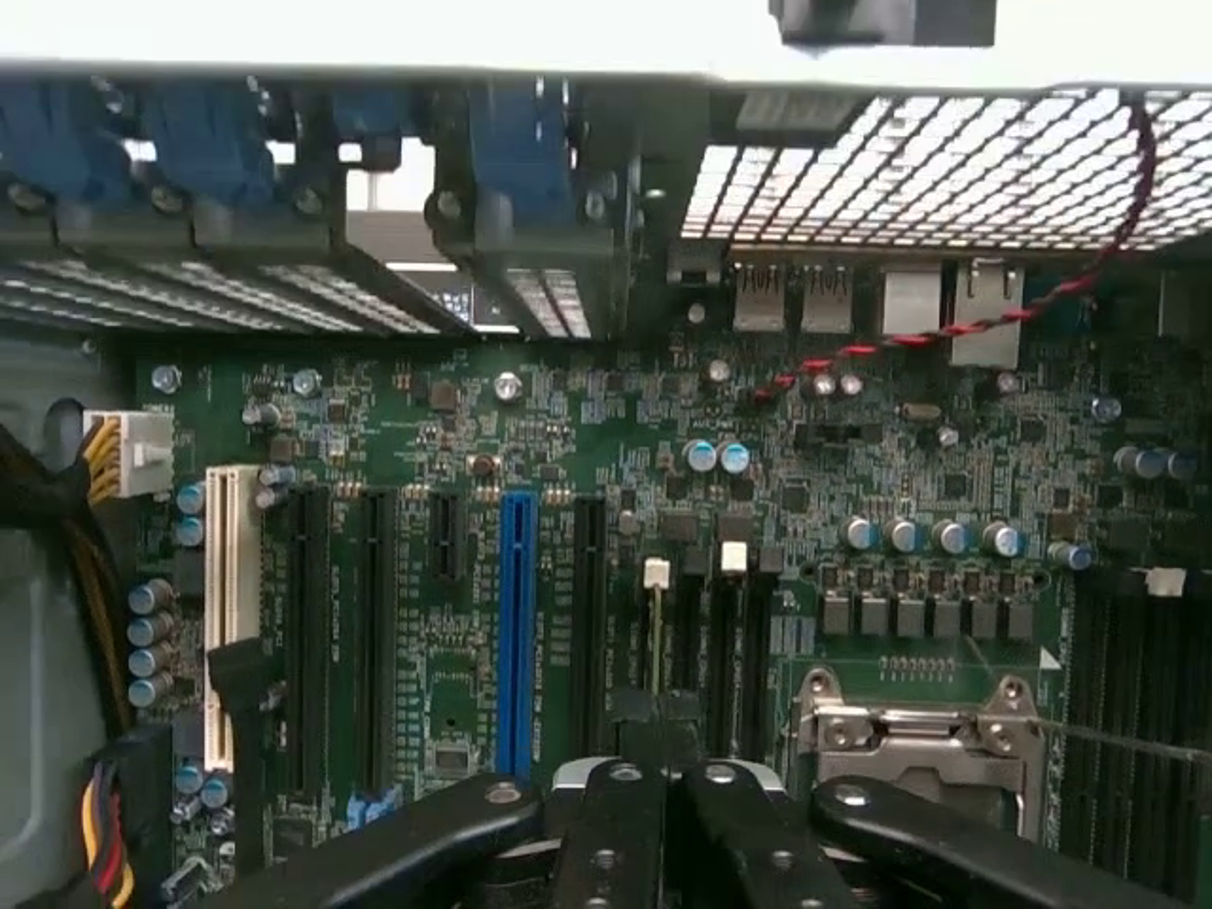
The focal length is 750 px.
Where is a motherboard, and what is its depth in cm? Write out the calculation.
Pixel: (516, 534)
Endpoints: (133, 602), (1094, 569)
Size in pixels = √((1094 - 133)² + (602 - 569)²) = 962 px
True size ≈ 27.4 cm
Depth = focal length · true size / size in pixels = 750 · 27.4 / 962 = 21.4 cm
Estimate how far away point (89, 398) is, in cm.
20.9
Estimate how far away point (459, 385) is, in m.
0.216
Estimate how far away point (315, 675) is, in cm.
21.4
